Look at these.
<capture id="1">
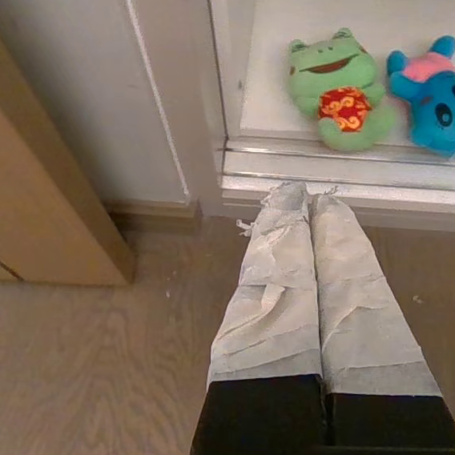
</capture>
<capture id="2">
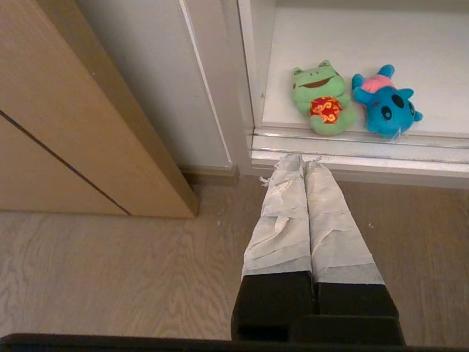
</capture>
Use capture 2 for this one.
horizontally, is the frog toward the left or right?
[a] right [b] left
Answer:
a
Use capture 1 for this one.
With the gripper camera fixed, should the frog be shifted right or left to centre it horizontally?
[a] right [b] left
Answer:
b
